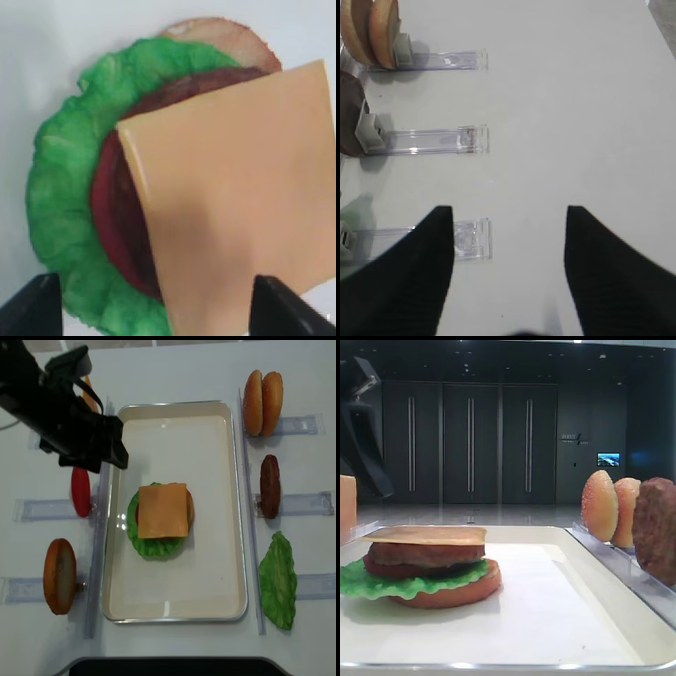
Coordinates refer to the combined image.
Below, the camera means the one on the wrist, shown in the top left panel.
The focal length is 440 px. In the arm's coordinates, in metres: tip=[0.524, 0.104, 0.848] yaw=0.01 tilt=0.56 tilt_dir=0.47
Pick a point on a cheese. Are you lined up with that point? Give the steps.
Cheese: pixel (234, 201)
Going straight down, the gripper lands at: (95, 253)
Error right in the image ≈ 0.040 m
Error up in the image ≈ 0.020 m
Image right, in the arm's axes = (cos(yaw), sin(yaw)) = (cos(0.01), sin(0.01)) = (1.000, 0.010)
Image up, in the arm's axes = (-sin(yaw), cos(yaw)) = (-0.010, 1.000)
Move = error right · image right + error up · image up = 0.040 · (1.000, 0.010) + 0.020 · (-0.010, 1.000) = (0.040, 0.020) m
New position = tip + move = (0.524, 0.104) + (0.040, 0.020) = (0.564, 0.124) m
Length of the move = √(0.040² + 0.020²) = 0.045 m
Lined up (within 0.02 m)? 0.045 ≥ 0.02, so no
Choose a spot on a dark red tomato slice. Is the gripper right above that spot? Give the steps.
Dark red tomato slice: pixel (106, 201)
Going straight down, the gripper lands at: (95, 253)
Error right in the image ≈ 0.001 m
Error up in the image ≈ 0.020 m
Image right, in the arm's axes = (cos(yaw), sin(yaw)) = (cos(0.01), sin(0.01)) = (1.000, 0.010)
Image up, in the arm's axes = (-sin(yaw), cos(yaw)) = (-0.010, 1.000)
Move = error right · image right + error up · image up = 0.001 · (1.000, 0.010) + 0.020 · (-0.010, 1.000) = (0.001, 0.020) m
New position = tip + move = (0.524, 0.104) + (0.001, 0.020) = (0.525, 0.124) m
Length of the move = √(0.001² + 0.020²) = 0.02002 m
Lined up (within 0.02 m)? 0.02002 ≥ 0.02, so no
